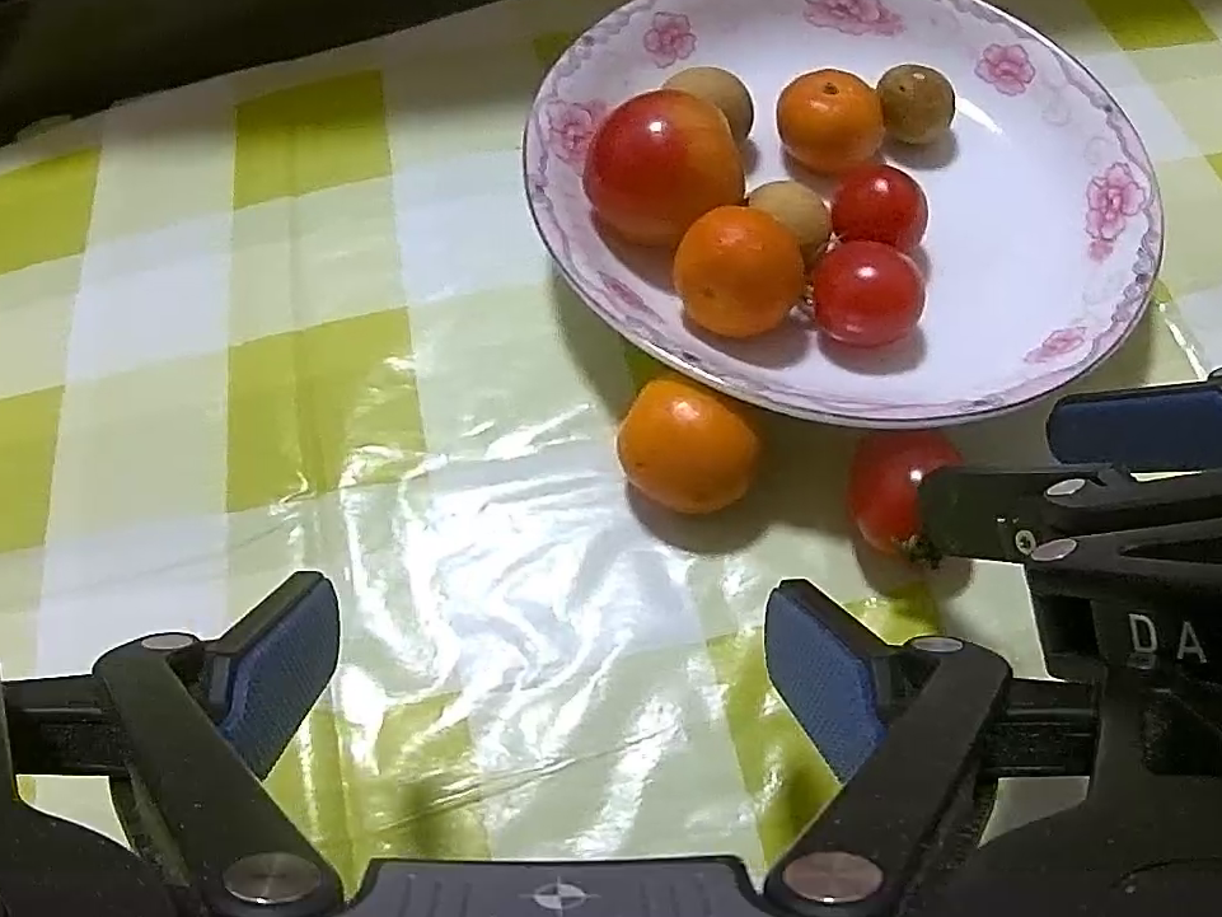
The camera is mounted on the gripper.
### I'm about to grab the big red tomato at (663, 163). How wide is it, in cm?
Around 4.2cm across.

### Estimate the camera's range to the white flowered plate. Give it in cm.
26.0cm, roughly.

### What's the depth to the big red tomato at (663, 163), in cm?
Maybe 23.8cm.

